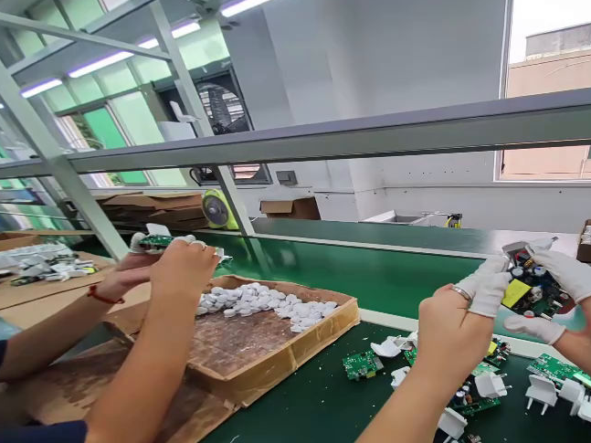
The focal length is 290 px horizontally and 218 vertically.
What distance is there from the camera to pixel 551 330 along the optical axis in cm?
12.0

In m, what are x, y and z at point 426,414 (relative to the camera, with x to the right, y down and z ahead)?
(0.073, 0.162, 0.145)

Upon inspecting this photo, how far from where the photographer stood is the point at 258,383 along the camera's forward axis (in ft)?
1.320

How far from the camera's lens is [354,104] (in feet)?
7.169

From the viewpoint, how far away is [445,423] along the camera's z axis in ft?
0.783

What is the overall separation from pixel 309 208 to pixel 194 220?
135.4 centimetres

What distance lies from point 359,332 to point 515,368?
284 millimetres

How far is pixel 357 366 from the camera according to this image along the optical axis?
38.6 centimetres

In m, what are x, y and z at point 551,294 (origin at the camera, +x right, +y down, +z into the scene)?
(0.163, 0.061, 0.140)

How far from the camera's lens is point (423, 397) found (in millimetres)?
148

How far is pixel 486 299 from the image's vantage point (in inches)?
5.75

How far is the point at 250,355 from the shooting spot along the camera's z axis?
1.696 ft

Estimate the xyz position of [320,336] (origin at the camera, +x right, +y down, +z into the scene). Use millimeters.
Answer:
(31, 245, 463)

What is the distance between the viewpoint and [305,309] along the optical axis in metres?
0.598
